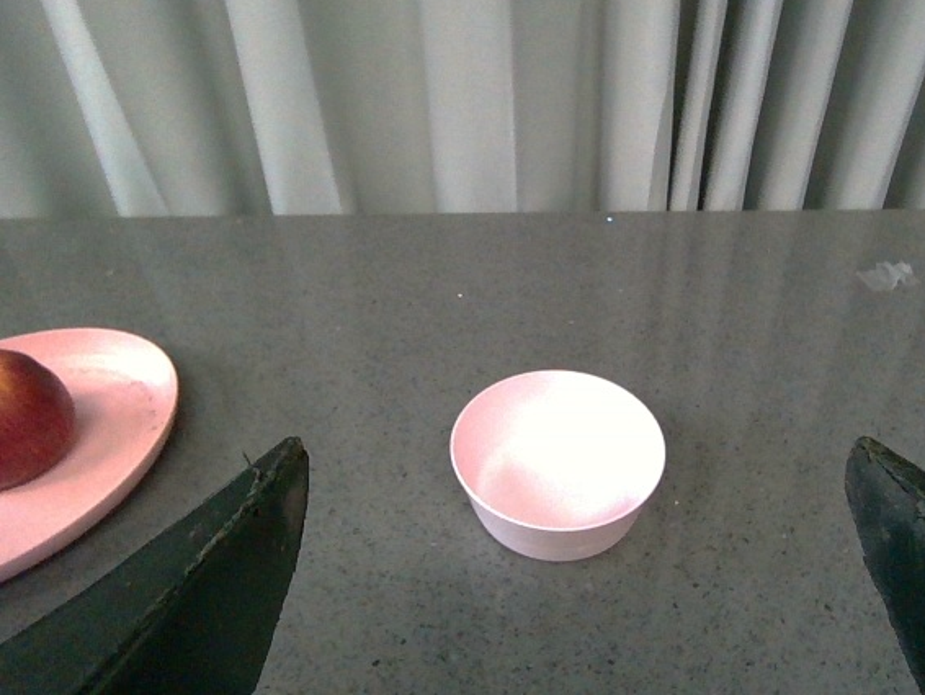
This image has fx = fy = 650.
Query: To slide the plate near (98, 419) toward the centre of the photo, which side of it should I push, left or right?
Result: left
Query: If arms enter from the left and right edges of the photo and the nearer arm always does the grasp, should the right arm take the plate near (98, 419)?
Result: no
